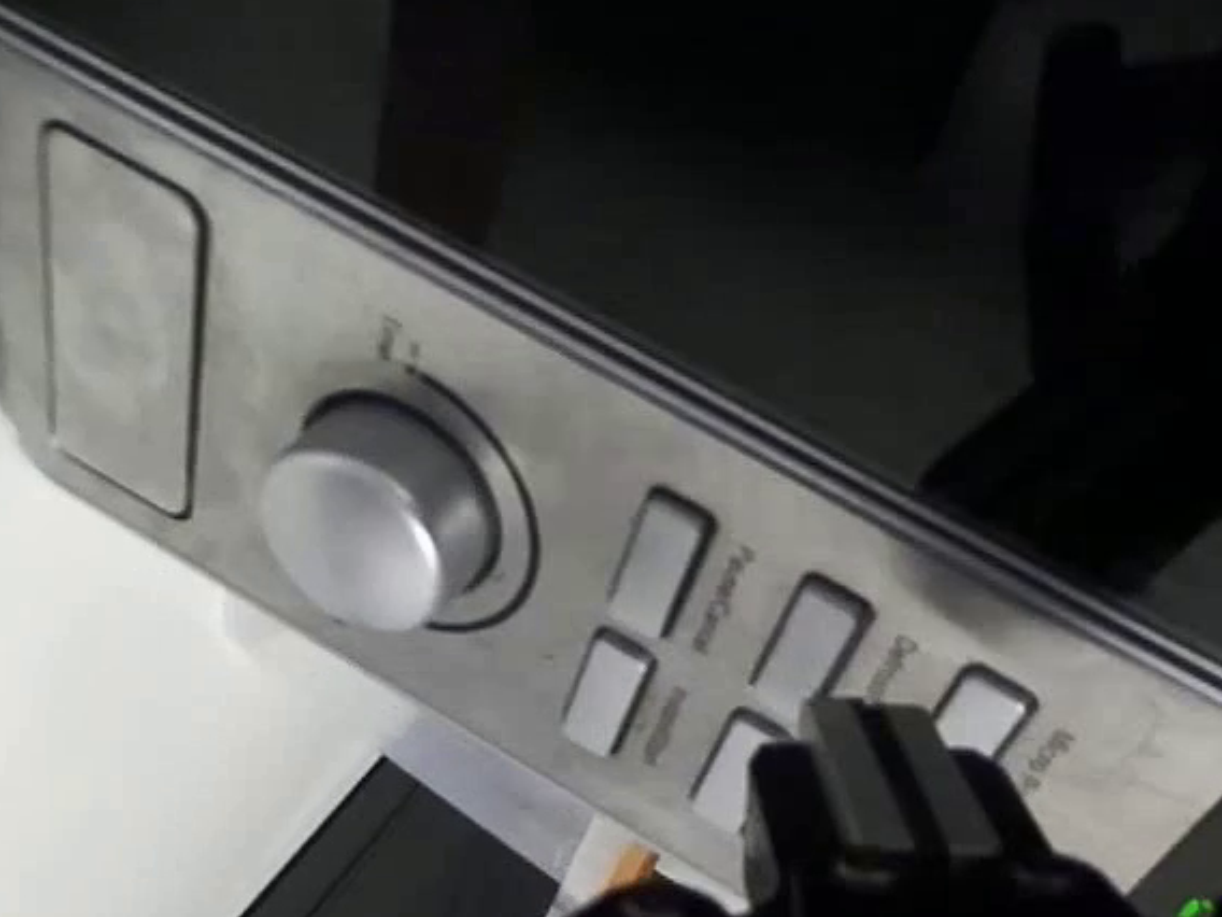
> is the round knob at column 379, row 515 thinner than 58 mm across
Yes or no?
Yes
